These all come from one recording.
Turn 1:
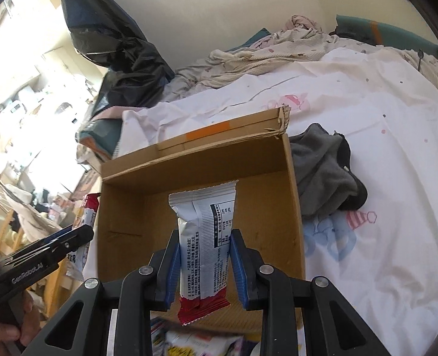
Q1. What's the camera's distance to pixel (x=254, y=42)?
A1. About 1199mm.

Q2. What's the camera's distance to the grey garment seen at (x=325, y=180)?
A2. About 225mm.

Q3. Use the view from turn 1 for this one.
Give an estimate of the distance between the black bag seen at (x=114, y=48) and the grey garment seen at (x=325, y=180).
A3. About 1104mm.

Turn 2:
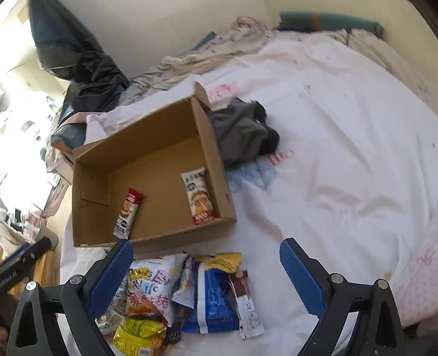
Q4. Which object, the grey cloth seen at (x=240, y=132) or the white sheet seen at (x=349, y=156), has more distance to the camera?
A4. The grey cloth.

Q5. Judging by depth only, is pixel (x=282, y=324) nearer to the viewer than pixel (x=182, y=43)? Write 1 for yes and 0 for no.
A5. 1

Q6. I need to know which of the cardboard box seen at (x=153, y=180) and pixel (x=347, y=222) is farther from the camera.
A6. The cardboard box seen at (x=153, y=180).

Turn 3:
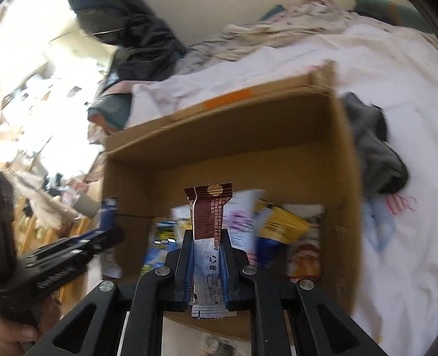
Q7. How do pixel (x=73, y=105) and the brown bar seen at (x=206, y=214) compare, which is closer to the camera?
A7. The brown bar seen at (x=206, y=214).

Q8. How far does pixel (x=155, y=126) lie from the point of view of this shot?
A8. About 334mm.

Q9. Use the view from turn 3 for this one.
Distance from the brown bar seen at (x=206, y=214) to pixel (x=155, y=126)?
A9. About 276mm.

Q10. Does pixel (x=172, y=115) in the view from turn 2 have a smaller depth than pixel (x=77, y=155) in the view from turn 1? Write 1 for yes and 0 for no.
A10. 1

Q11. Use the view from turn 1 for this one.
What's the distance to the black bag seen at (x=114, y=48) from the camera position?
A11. About 703mm.

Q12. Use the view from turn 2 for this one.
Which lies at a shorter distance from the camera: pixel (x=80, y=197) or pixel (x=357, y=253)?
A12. Pixel (x=357, y=253).

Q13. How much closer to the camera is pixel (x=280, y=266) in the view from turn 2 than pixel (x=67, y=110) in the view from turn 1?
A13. 1848mm.

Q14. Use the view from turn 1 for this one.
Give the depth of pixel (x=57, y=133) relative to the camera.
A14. About 1901mm.

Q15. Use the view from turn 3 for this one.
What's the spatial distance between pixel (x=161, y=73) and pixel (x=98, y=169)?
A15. About 1982mm.

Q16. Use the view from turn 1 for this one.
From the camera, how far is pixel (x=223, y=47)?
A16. About 1290mm.

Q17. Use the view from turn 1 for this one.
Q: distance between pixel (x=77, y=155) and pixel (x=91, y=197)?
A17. About 848mm.

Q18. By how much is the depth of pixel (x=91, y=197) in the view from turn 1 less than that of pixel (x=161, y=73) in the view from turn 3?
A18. 467mm.

